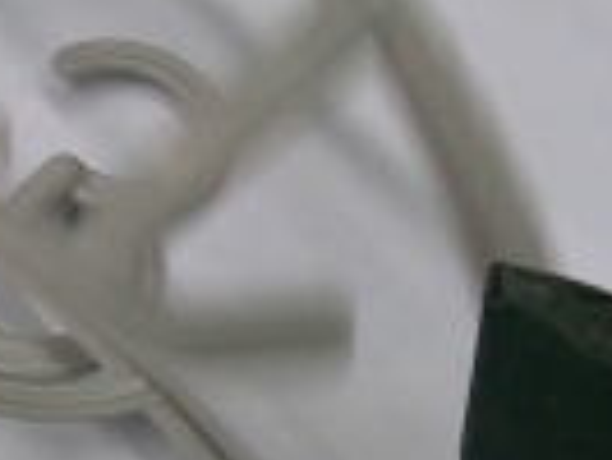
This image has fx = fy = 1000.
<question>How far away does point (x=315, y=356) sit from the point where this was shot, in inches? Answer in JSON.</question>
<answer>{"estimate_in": 10.6}</answer>
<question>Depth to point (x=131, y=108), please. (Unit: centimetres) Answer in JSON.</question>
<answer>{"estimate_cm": 30.7}</answer>
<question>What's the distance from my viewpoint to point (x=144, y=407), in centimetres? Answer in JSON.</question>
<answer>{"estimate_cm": 23.9}</answer>
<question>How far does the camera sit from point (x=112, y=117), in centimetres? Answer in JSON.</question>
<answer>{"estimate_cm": 30.4}</answer>
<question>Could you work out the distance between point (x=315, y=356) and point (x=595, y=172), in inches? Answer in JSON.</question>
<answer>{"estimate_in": 4.0}</answer>
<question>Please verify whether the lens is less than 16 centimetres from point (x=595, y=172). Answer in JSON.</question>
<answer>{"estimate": false}</answer>
